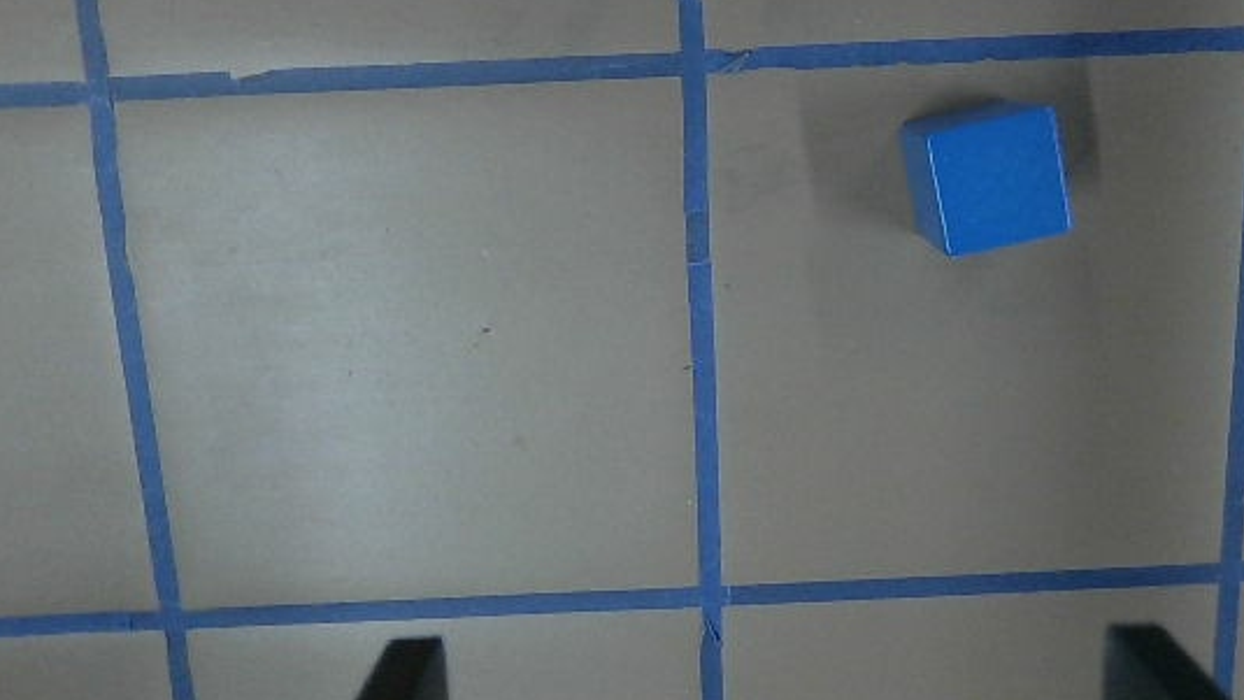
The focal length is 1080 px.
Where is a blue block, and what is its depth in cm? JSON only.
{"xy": [987, 173], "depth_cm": 40.7}
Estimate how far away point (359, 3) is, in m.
0.441
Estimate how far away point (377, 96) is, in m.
0.449
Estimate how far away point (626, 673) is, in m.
0.502
